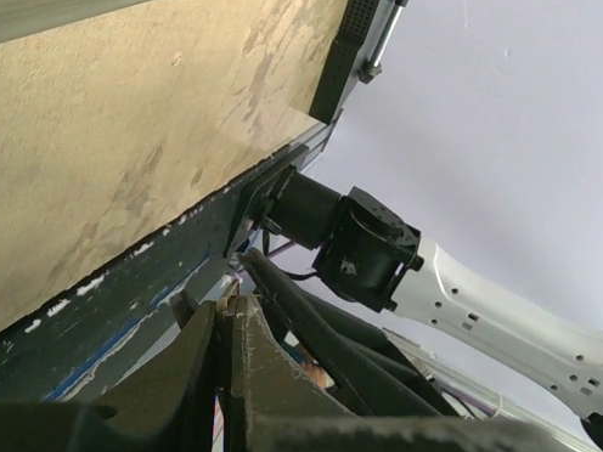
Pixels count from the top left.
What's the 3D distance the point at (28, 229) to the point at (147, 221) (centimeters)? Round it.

10

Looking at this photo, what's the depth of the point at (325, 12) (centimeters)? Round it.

39

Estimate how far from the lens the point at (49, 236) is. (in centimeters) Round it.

17

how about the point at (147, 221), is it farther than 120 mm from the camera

yes

